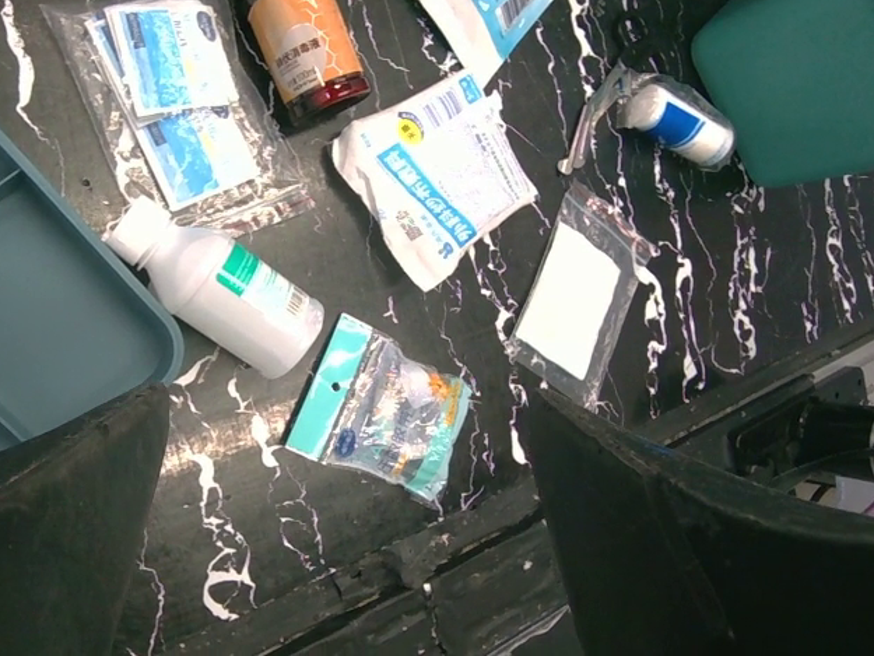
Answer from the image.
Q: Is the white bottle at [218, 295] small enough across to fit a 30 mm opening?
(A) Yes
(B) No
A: B
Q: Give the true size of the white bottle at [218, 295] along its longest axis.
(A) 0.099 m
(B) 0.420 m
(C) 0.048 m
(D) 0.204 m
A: A
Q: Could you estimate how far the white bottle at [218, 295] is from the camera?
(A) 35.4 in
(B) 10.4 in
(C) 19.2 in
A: B
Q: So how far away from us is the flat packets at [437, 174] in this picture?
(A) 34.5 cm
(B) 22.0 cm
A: A
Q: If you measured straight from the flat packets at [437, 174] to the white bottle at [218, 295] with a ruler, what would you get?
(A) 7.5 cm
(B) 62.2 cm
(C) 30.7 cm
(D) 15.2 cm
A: D
